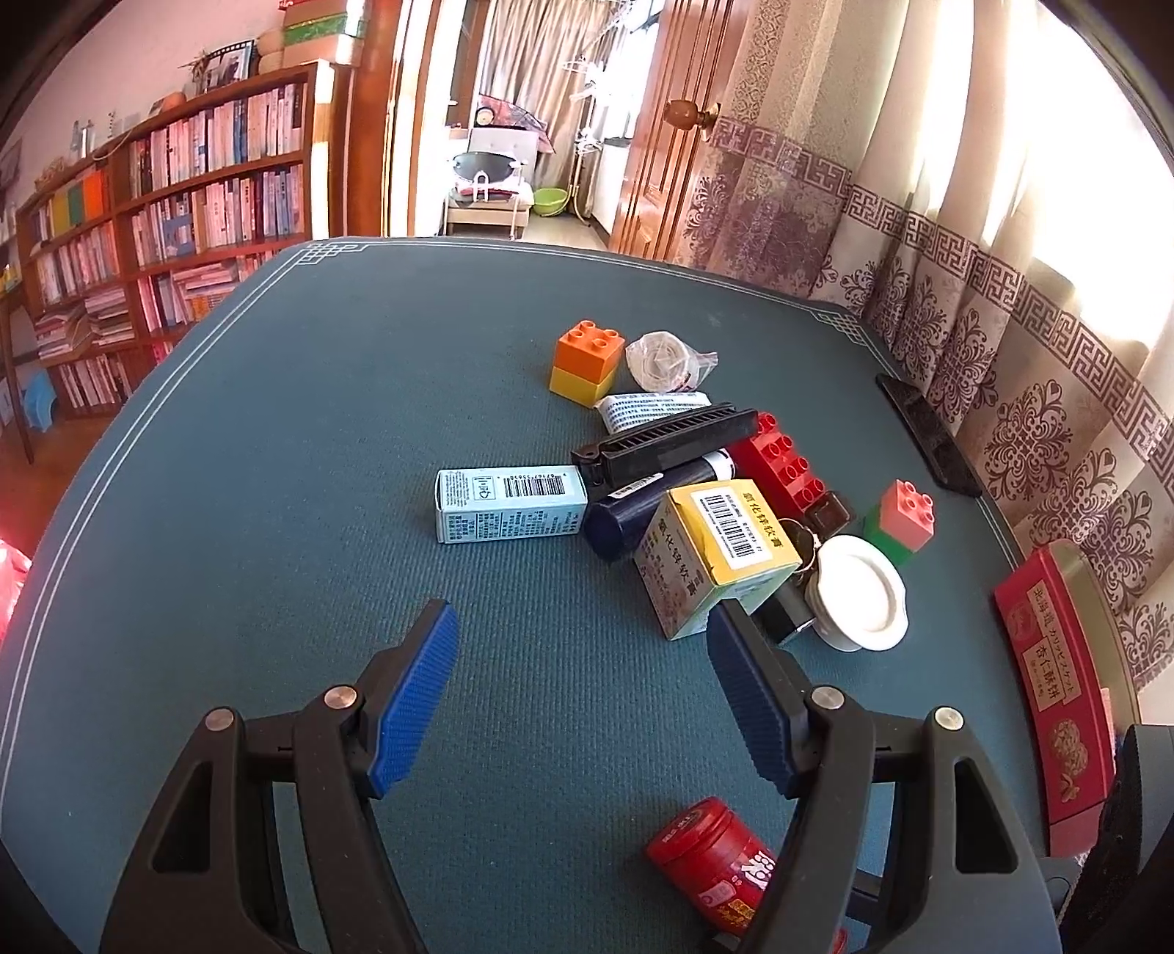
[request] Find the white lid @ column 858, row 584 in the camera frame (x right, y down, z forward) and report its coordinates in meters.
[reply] (0.143, 0.048, 0.197)
